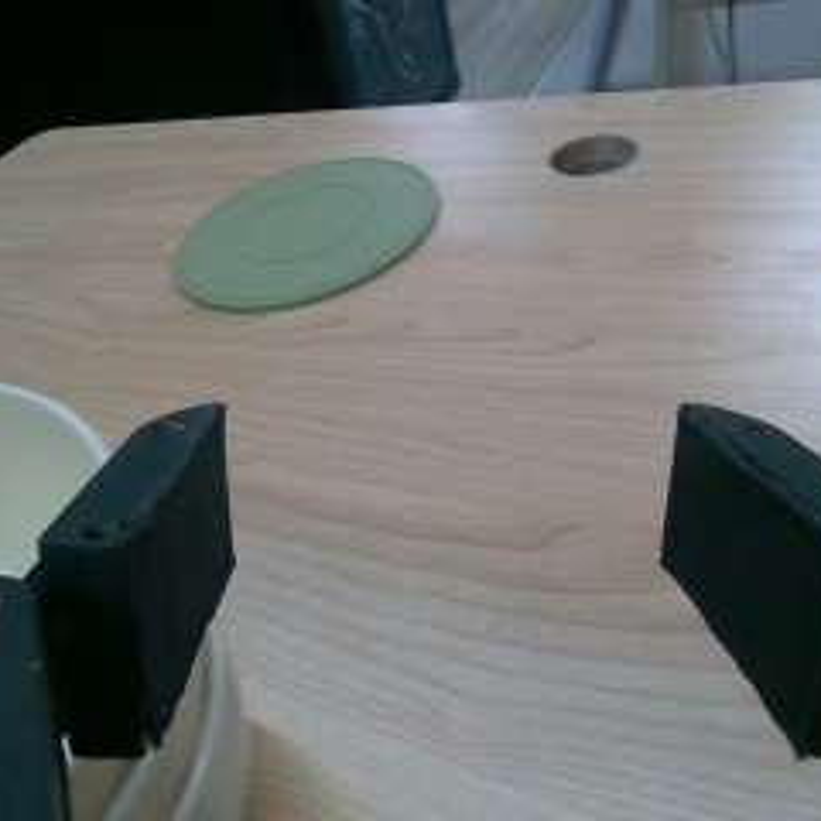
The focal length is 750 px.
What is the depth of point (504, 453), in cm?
27.5
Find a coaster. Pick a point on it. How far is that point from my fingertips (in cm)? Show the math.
Where the fingertips would meet: at (447, 453), depth ~ 11.2 cm
Coaster: at (323, 224), depth ~ 43.0 cm
Forward = object depth - fingertip depth = 43.0 - 11.2 = 31.8 cm
Right of the fingertips ~ -4.7 cm
Down from the fingertips ~ -11.4 cm
Total distance = sqrt(forward**2 + right**2 + down**2) = sqrt(31.8**2 + (-4.7)**2 + (-11.4)**2) = 34.1 cm
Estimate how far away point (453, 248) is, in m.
0.39
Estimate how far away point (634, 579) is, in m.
0.23
